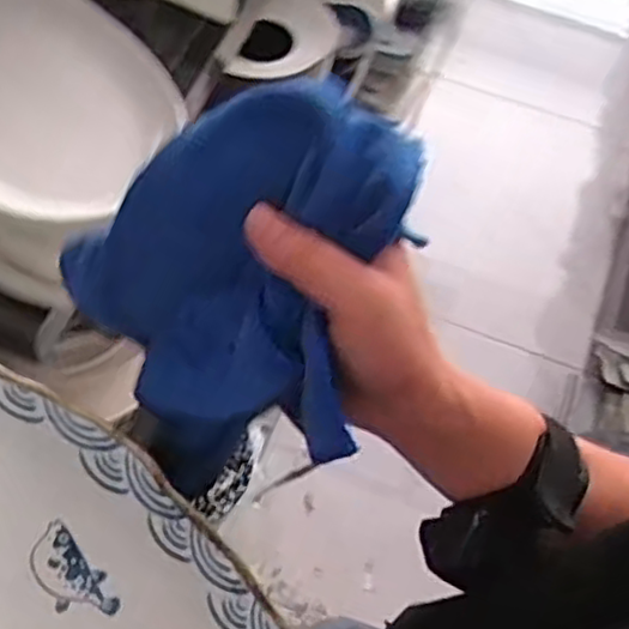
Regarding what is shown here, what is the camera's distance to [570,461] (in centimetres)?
41.4

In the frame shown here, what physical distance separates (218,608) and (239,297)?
0.498 feet

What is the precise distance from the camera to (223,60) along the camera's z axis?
1.107 m

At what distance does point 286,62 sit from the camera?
115.1 centimetres

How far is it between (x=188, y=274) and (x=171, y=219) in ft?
0.088

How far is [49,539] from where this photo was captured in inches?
13.45

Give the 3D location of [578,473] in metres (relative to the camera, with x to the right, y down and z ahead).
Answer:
(0.128, 0.082, 0.411)

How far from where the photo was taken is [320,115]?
346 millimetres

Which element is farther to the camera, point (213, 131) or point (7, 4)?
point (7, 4)

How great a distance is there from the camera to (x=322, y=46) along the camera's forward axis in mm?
1266

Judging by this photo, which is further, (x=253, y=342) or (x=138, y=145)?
(x=138, y=145)

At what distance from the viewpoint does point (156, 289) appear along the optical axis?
0.373 metres

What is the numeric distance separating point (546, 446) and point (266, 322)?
0.163 m

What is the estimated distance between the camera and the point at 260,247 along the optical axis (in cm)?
34.5

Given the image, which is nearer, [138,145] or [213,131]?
[213,131]

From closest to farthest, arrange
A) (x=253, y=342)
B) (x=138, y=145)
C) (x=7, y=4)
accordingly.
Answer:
1. (x=253, y=342)
2. (x=138, y=145)
3. (x=7, y=4)

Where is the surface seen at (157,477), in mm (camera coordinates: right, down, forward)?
(-78, 80, 368)

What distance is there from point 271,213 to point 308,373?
2.75 inches

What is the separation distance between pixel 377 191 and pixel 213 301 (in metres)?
0.089

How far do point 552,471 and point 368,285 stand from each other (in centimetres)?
14.1

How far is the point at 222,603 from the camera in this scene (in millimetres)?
364

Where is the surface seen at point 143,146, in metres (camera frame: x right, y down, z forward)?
(-0.159, -0.149, 0.711)

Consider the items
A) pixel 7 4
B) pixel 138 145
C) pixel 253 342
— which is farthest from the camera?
pixel 7 4
